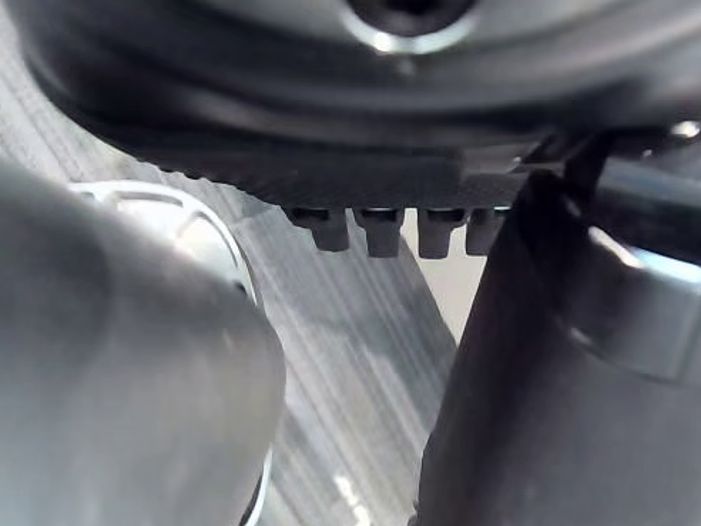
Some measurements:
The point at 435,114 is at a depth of 4.9 centimeters.
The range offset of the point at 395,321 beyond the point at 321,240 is 48.8 centimeters.
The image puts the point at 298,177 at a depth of 7.6 centimeters.
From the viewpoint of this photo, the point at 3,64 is 50.3 centimeters away.
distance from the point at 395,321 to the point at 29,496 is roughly 54.5 centimeters
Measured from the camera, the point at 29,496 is 9.5 centimeters away.
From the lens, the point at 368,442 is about 60.6 centimeters away.
